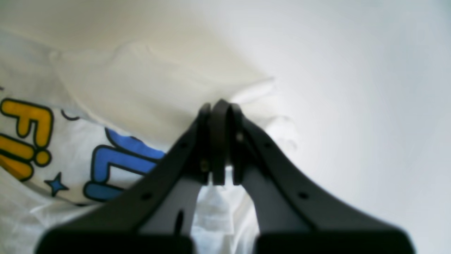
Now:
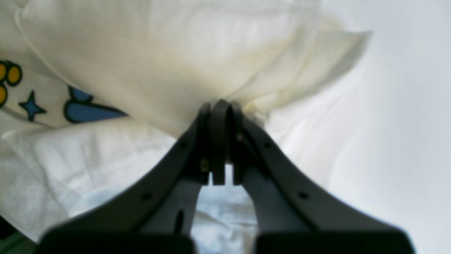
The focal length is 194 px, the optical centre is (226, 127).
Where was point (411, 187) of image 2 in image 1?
out of view
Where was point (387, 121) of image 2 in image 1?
hidden
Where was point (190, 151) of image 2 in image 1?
on the gripper
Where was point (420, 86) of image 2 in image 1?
hidden
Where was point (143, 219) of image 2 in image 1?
on the gripper
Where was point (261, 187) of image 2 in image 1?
on the gripper
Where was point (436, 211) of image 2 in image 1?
out of view
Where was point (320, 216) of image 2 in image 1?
on the gripper
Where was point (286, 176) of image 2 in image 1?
on the gripper
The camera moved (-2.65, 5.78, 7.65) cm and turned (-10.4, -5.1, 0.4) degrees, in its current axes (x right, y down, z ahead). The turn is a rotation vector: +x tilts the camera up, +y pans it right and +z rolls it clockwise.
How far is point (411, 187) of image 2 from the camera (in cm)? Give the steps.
In image 1: out of view, so can't triangulate
Depth ≈ 16.5 cm
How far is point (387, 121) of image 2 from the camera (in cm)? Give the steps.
In image 1: hidden, so can't triangulate
Depth ≈ 15.9 cm
